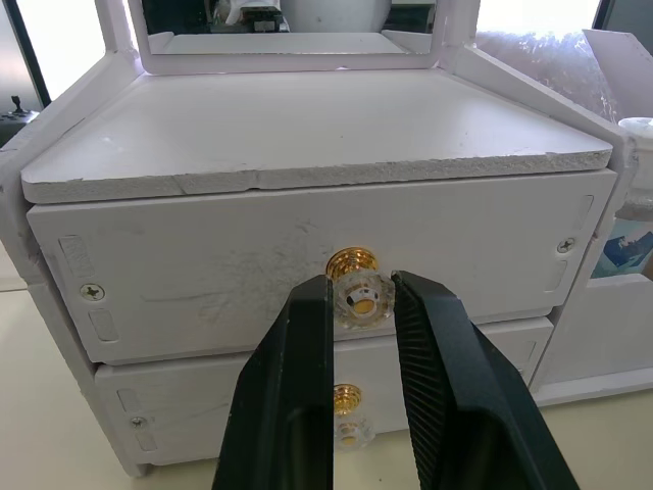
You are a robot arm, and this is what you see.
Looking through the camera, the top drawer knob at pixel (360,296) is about ninety-five millimetres away.
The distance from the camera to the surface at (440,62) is one hundred ninety-eight millimetres.
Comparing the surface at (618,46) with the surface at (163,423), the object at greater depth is the surface at (618,46).
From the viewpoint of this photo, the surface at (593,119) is one hundred eighteen millimetres away.
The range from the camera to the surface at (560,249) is one hundred sixteen millimetres.
